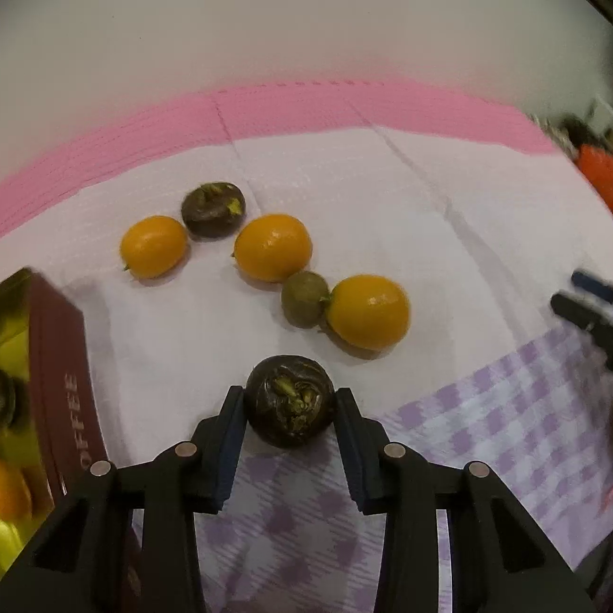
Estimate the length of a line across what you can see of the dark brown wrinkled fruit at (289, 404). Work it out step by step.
Actual size ≈ 3.9 cm
Opposite edges: (289, 355), (289, 448)
Apparent size = 448 − 355 = 93 px
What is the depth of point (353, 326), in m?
0.141
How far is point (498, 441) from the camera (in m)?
0.135
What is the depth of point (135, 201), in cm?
21.6
